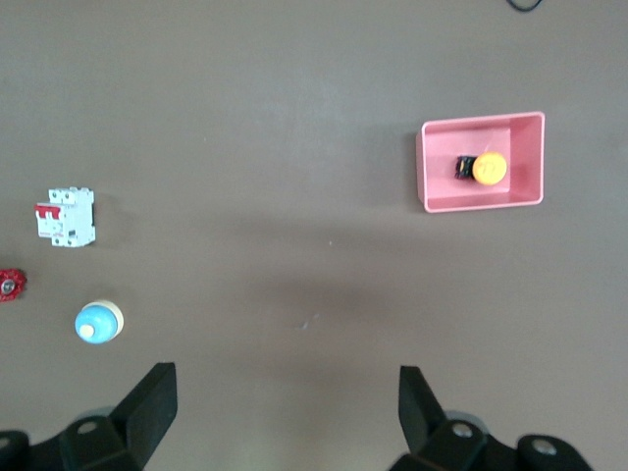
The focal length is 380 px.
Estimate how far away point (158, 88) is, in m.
0.52
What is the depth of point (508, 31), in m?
0.49
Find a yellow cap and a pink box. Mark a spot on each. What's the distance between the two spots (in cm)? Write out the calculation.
Yellow cap: at (489, 166), depth ≈ 44.4 cm
Pink box: at (515, 136), depth ≈ 49.8 cm
Offset across the image ≈ 7.8 cm
Depth offset = 49.8 − 44.4 = 5.4 cm
Straight-line distance = √(offset across the image² + depth offset²) = √(7.8² + 5.4²) = 9.5 cm
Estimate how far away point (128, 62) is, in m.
0.52
